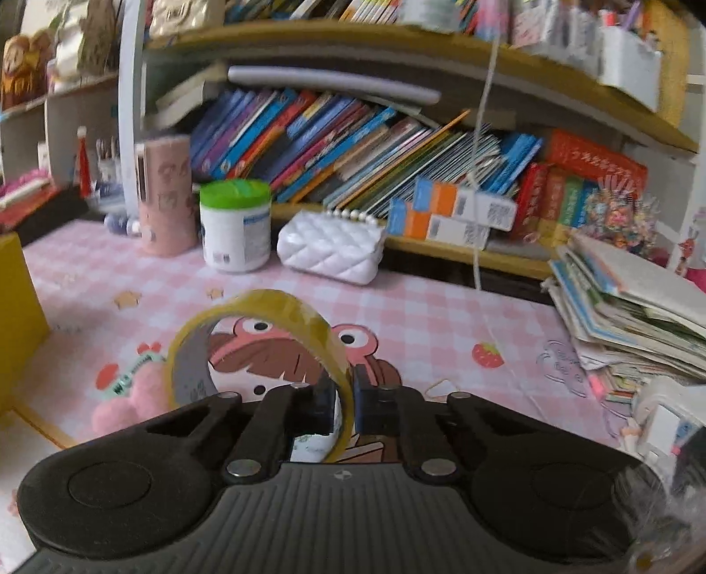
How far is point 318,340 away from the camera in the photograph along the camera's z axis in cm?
11.6

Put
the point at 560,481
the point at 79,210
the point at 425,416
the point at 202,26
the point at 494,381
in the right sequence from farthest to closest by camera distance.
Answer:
the point at 79,210
the point at 202,26
the point at 494,381
the point at 425,416
the point at 560,481

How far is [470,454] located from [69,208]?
0.786 m

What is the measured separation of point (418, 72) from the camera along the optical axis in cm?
42.8

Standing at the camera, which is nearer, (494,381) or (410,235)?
(494,381)

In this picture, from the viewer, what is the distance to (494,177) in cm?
44.8

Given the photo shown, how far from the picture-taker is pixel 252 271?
15.80 inches

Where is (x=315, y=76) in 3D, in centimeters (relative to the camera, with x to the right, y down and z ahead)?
(-4.9, -29.4, 39.4)

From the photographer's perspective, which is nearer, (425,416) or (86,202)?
(425,416)

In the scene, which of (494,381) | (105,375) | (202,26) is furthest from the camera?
(202,26)

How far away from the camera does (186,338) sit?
0.120 m

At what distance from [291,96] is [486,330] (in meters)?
0.425

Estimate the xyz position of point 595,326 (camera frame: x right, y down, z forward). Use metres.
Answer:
(0.227, 0.035, 0.247)

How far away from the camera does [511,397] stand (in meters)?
0.266

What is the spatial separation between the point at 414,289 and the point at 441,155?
0.670 feet

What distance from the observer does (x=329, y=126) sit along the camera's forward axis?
0.447 m

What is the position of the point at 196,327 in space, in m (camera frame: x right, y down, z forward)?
(-0.061, 0.016, 0.119)

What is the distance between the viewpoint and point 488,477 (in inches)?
1.94

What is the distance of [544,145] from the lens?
415 millimetres

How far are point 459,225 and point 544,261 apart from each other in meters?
0.158

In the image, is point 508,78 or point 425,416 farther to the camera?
point 508,78

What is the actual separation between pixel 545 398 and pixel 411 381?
5.42 inches

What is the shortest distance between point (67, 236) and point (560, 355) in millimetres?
798
